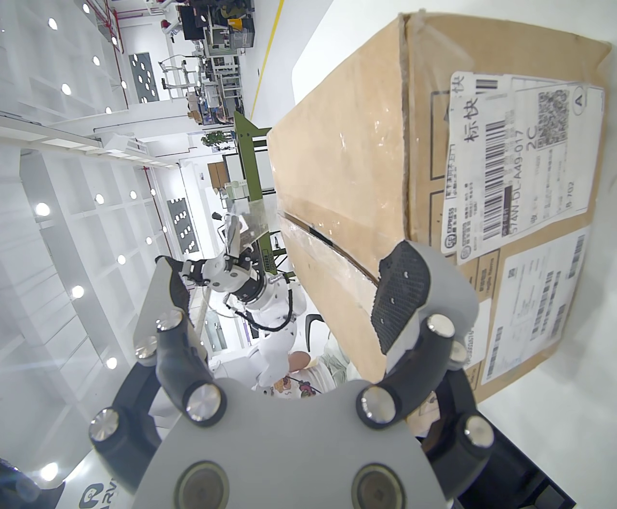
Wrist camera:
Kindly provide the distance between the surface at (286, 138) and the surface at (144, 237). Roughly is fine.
approximately 23 feet
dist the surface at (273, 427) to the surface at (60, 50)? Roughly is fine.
approximately 23 feet
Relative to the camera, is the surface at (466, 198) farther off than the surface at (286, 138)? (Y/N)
N
